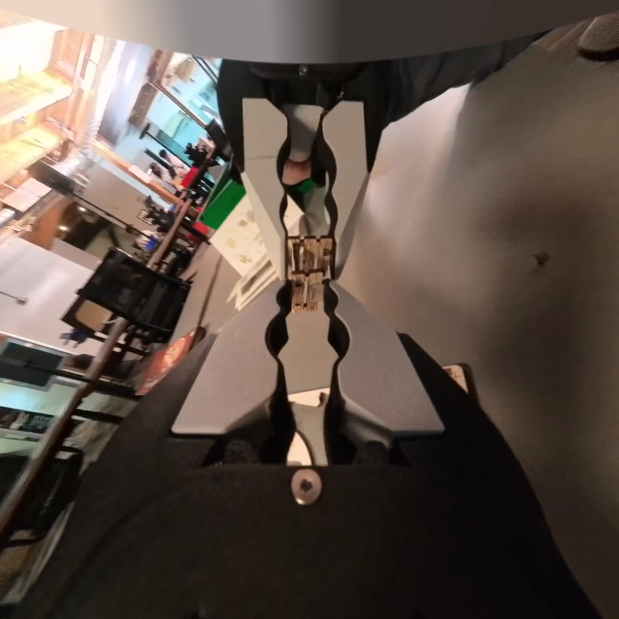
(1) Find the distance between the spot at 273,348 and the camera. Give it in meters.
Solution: About 0.097 m.
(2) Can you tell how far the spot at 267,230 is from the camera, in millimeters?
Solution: About 148 mm.
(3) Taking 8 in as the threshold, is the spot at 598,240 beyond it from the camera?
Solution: No.
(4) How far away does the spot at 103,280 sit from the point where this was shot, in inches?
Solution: About 70.7 in.
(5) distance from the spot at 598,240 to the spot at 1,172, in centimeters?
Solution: About 714.2 cm.
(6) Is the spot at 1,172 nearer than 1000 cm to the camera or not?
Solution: Yes.
